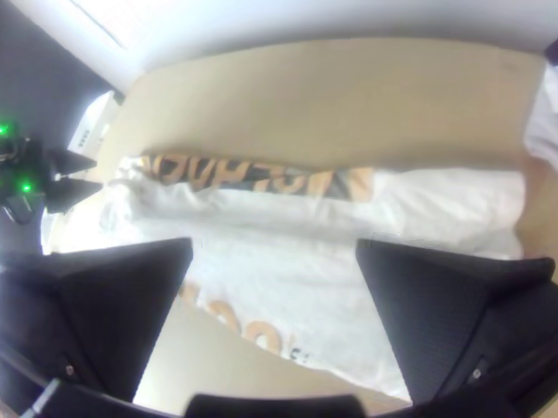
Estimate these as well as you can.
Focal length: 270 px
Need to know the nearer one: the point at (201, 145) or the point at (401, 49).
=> point at (401, 49)
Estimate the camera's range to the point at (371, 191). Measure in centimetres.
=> 26.6
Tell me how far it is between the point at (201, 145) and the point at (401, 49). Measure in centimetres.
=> 34.0
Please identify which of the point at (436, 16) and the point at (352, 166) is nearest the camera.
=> point at (352, 166)
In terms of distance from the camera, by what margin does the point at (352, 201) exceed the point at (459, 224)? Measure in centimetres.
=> 6.1
